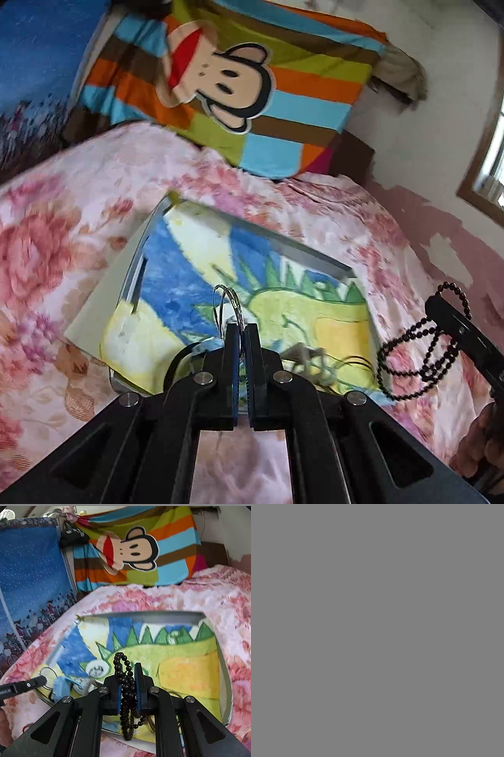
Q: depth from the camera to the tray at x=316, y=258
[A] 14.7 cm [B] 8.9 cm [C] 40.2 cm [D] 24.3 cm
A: [C] 40.2 cm
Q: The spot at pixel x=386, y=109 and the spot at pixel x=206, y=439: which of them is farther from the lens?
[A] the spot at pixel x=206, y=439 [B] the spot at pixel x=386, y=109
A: [B] the spot at pixel x=386, y=109
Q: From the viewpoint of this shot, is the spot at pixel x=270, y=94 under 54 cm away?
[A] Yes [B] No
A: [B] No
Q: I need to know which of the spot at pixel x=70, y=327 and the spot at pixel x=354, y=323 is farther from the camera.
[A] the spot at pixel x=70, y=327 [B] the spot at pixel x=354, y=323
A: [B] the spot at pixel x=354, y=323
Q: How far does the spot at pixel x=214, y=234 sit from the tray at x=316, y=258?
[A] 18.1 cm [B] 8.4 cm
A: [A] 18.1 cm
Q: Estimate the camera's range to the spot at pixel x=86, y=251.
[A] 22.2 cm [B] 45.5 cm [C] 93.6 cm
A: [A] 22.2 cm
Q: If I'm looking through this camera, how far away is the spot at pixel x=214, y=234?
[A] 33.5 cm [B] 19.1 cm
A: [A] 33.5 cm
